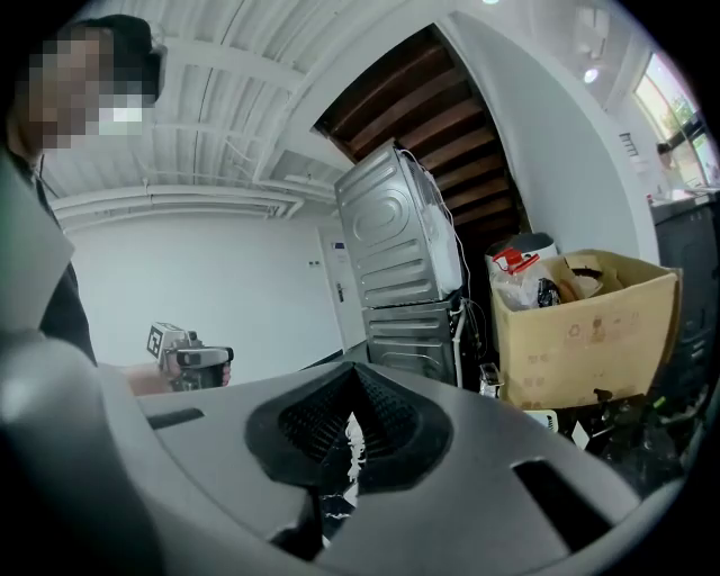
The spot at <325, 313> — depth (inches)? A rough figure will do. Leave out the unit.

100

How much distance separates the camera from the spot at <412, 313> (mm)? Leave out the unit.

803

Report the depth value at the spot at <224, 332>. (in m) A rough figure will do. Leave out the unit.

1.59

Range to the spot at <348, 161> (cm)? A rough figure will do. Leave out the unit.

164

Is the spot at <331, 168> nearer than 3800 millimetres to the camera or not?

yep

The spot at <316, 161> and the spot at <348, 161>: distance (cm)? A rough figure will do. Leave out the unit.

48

